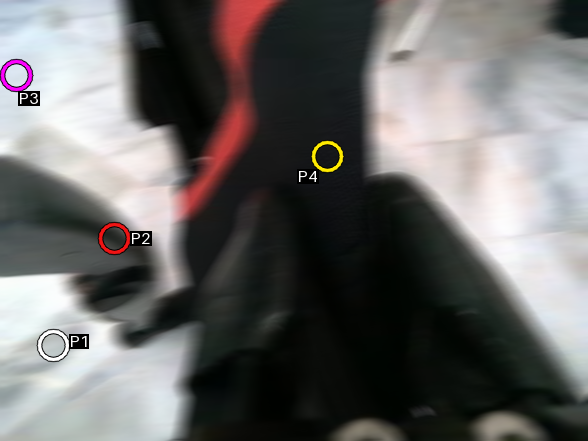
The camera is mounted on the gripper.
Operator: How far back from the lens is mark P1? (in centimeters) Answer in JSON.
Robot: {"estimate_cm": 71.4}
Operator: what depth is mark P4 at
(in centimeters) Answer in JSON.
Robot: {"estimate_cm": 7.2}
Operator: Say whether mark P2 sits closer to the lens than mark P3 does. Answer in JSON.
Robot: {"estimate": true}
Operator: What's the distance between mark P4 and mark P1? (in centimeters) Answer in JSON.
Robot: {"estimate_cm": 84.1}
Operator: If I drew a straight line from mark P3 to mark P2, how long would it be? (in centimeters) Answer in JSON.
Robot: {"estimate_cm": 94.8}
